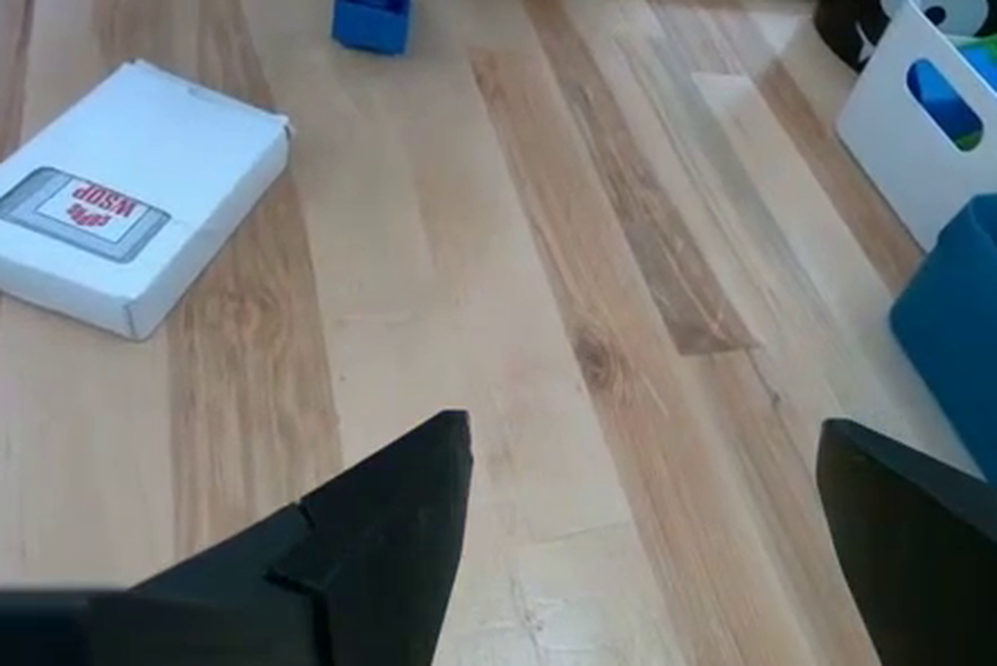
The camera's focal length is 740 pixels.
The TCP reaches the white card box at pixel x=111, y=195 after a tool-frame translation of 15.7 cm left, 1.2 cm up and 13.3 cm forward.
